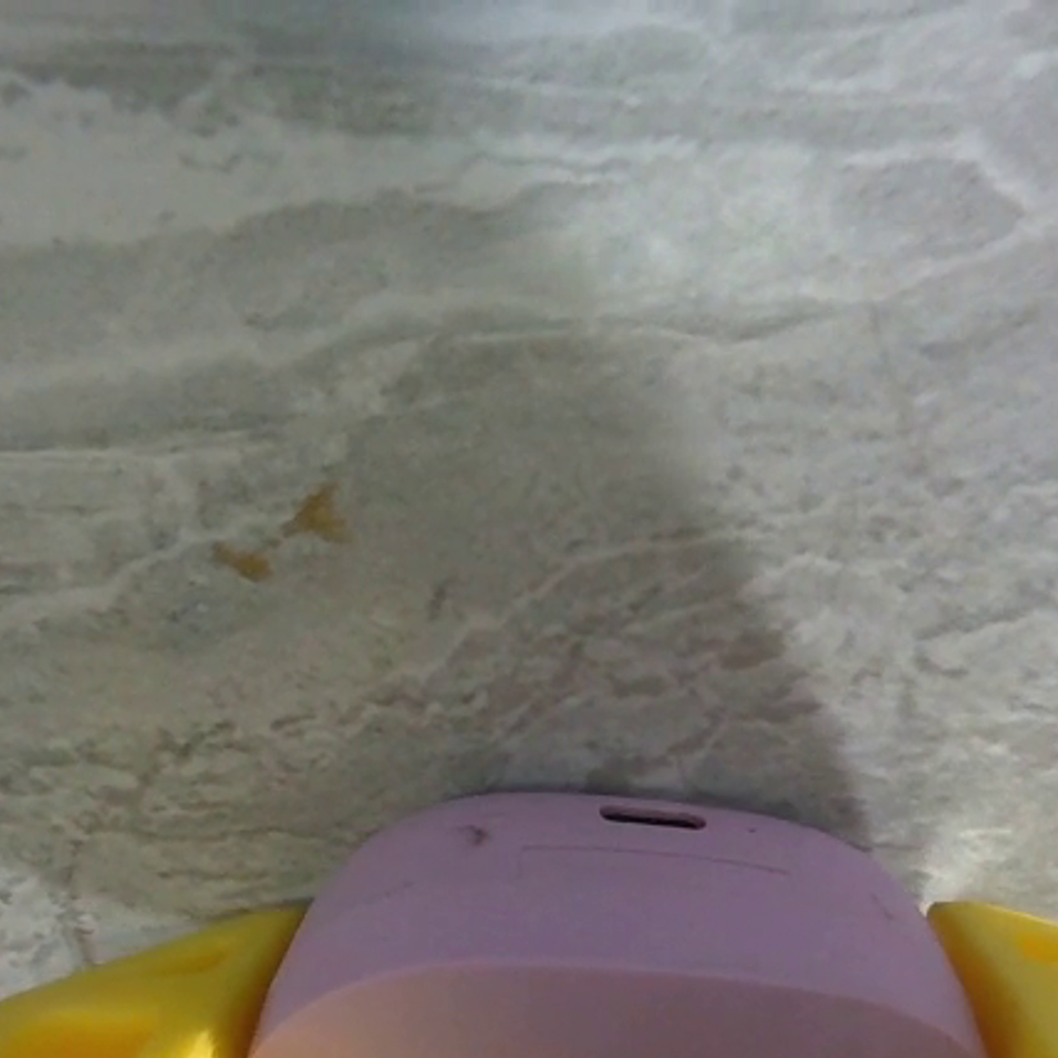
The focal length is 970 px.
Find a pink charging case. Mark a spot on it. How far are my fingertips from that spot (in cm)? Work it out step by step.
Where the fingertips would meet: at (621, 962), depth: about 9.3 cm
Pink charging case: at (543, 989), depth: about 6.5 cm
Ahead = object depth - fingertip depth = 6.5 - 9.3 = -2.8 cm
Right of the fingertips: about -0.6 cm
Down from the fingertips: about -0.9 cm
Total distance = sqrt(ahead^2 + right^2 + down^2) = sqrt((-2.8)^2 + (-0.6)^2 + (-0.9)^2) = 3.0 cm
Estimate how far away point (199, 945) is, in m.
0.084
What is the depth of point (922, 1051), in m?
0.068
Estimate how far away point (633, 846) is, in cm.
7.5
